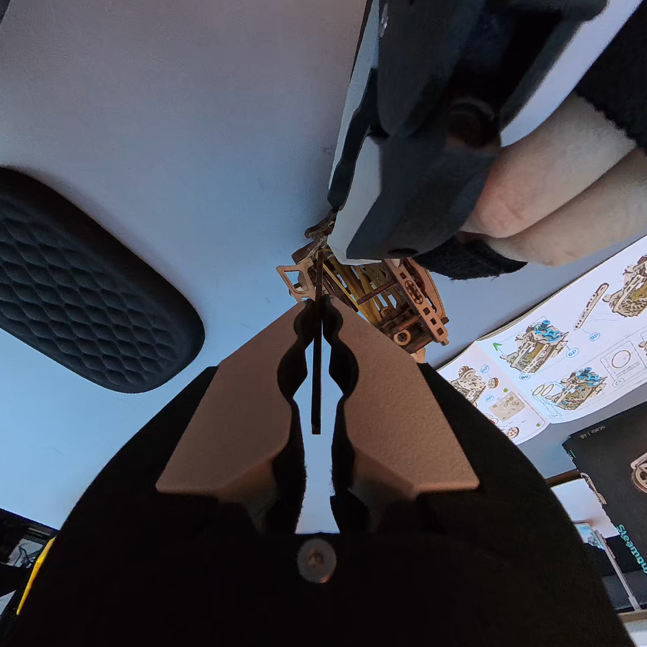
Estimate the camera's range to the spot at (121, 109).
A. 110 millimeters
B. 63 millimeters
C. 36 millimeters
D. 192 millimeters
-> D. 192 millimeters
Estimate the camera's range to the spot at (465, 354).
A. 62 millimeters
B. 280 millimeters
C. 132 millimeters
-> B. 280 millimeters
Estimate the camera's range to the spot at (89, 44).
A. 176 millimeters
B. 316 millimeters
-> A. 176 millimeters
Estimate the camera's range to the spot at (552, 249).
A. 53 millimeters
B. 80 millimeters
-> B. 80 millimeters
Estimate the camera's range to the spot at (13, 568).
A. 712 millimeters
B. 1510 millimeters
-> B. 1510 millimeters
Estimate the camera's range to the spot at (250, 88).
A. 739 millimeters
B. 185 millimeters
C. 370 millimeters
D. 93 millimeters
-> B. 185 millimeters
